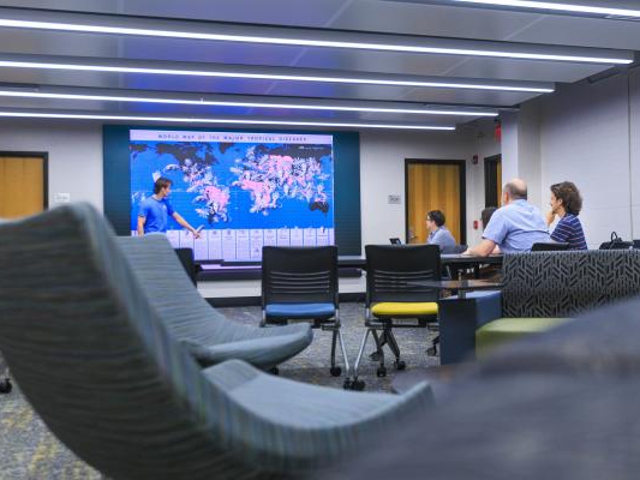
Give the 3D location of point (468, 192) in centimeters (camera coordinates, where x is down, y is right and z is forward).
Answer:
(-69, 218, 977)

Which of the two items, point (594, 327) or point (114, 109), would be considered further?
point (114, 109)

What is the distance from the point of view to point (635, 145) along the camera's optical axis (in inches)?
262

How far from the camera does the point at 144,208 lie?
6.54 meters

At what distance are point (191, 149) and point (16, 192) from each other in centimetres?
217

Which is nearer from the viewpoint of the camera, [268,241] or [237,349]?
[237,349]

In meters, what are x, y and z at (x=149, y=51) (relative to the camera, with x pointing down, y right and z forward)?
(-1.59, -1.43, 5.68)

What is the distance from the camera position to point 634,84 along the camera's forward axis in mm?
6700

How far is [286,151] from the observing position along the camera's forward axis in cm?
890

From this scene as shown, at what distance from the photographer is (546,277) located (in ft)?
11.6

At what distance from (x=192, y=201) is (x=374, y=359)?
4.79 m

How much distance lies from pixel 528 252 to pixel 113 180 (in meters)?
6.02

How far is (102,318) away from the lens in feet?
2.33

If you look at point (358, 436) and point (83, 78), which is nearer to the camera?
point (358, 436)

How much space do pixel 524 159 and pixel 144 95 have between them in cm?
448

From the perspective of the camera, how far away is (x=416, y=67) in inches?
242

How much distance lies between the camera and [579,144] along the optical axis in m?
7.54

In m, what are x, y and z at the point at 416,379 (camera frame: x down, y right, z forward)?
(0.41, 0.28, 1.97)

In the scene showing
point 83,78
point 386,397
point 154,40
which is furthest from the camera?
point 83,78

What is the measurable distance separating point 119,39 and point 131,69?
75cm

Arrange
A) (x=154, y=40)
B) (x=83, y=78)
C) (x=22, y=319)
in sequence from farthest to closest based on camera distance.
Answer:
1. (x=83, y=78)
2. (x=154, y=40)
3. (x=22, y=319)

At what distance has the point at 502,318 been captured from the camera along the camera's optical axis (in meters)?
3.64

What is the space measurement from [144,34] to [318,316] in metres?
2.59
